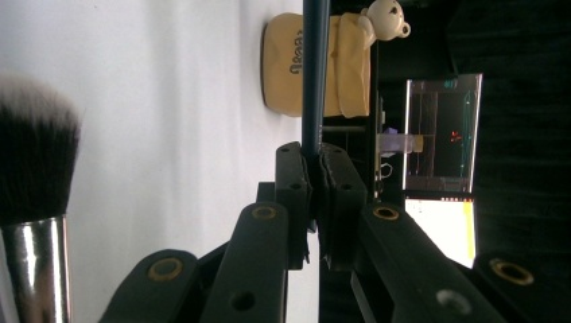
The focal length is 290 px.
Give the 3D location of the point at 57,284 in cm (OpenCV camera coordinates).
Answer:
(-5.7, 3.1, 7.2)

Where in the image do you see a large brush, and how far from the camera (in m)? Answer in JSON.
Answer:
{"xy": [32, 175], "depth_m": 0.066}

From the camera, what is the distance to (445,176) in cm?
177.4

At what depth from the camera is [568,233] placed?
2.009m

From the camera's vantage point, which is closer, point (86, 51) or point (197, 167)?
point (86, 51)

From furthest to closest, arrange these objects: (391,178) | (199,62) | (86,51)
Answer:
(391,178) → (199,62) → (86,51)

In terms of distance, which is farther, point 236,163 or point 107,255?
point 236,163

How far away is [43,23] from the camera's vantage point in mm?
82

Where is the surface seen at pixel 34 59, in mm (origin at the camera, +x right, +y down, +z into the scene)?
(-69, -28, 81)

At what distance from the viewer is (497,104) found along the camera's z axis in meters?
2.035

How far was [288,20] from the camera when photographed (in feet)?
0.713

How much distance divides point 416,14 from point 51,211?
6.766 ft

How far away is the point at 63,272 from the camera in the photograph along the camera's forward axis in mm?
75

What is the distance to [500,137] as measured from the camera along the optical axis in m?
2.051

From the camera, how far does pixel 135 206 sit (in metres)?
0.115

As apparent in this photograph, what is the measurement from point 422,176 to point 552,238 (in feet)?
3.759

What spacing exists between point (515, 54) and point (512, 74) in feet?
0.443

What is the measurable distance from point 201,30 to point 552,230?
2737 millimetres
